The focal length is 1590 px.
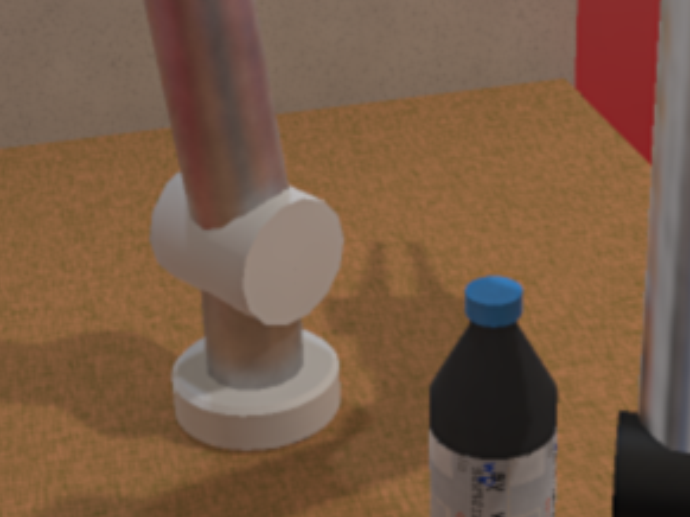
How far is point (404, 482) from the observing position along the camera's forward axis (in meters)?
1.025

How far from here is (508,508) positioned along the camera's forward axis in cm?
85.1

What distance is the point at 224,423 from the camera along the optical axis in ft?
3.449

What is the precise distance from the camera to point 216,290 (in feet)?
3.346

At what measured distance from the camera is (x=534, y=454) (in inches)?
33.12

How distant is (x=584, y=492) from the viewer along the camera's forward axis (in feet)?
3.306

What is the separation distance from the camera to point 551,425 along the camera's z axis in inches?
33.27
